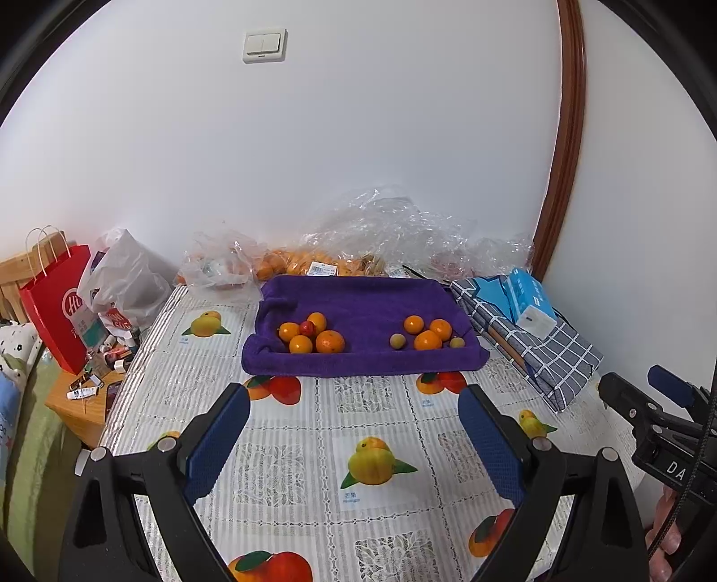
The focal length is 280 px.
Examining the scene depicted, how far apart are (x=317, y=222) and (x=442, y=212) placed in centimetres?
30.8

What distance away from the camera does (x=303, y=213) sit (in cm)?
59.7

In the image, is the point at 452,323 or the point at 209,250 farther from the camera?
the point at 452,323

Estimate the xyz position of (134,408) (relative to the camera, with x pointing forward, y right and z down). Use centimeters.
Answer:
(27.1, -30.0, 13.4)

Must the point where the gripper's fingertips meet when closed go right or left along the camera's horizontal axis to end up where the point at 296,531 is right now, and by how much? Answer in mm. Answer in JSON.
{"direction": "left", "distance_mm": 56}

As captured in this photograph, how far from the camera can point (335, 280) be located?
0.529 metres

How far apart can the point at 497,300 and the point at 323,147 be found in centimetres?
49.4

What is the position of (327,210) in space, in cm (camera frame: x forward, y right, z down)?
(59.7, -6.0, -22.7)

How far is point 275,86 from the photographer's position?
41.6 centimetres

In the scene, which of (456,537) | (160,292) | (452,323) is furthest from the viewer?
(160,292)

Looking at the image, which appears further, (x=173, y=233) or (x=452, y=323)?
(x=173, y=233)

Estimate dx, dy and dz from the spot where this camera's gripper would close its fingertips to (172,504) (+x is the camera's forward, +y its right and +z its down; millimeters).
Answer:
(-87, -44, 13)

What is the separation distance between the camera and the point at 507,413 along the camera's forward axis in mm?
342

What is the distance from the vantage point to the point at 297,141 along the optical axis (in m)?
0.500

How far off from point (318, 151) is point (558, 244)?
711mm

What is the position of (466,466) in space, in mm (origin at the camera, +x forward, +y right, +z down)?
(273, 135, 187)

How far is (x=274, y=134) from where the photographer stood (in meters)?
0.483

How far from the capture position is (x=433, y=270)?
60.1 cm

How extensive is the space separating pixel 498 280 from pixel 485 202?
0.218 m

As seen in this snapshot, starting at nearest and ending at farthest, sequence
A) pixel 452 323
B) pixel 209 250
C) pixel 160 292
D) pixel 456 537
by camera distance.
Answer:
1. pixel 456 537
2. pixel 209 250
3. pixel 452 323
4. pixel 160 292

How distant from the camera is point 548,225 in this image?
2.095 ft

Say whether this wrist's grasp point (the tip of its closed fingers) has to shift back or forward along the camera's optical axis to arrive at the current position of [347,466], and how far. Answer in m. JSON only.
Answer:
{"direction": "forward", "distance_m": 0.139}

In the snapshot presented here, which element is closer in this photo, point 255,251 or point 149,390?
point 149,390

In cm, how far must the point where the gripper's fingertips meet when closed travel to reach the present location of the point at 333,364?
23.9

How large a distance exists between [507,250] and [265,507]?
792mm

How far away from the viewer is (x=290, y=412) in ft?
1.054

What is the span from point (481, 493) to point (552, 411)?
20.7 centimetres
